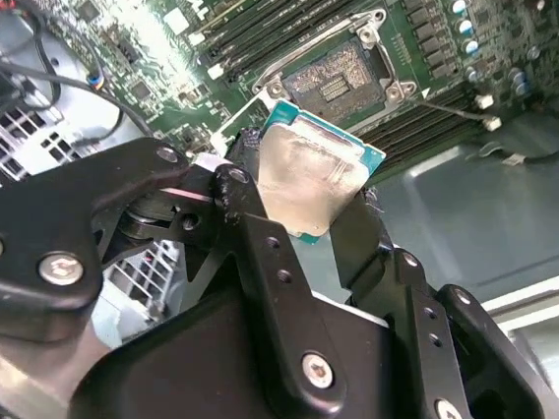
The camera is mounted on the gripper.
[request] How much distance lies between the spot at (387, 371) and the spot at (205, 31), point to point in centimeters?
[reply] The distance of the spot at (387, 371) from the spot at (205, 31) is about 23.3 centimeters.
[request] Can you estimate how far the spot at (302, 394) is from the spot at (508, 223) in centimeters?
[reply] The direct distance between the spot at (508, 223) and the spot at (302, 394) works out to 22.5 centimeters.
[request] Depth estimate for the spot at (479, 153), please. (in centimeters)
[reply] The camera's distance to the spot at (479, 153) comes out to 29.0 centimeters.
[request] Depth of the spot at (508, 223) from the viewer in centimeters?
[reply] From the lens, the spot at (508, 223) is about 23.6 centimeters away.
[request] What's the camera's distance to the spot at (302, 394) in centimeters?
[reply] The spot at (302, 394) appears at a camera distance of 5.7 centimeters.
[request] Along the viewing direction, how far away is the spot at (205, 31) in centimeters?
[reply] Seen from the camera, the spot at (205, 31) lies at a depth of 24.6 centimeters.
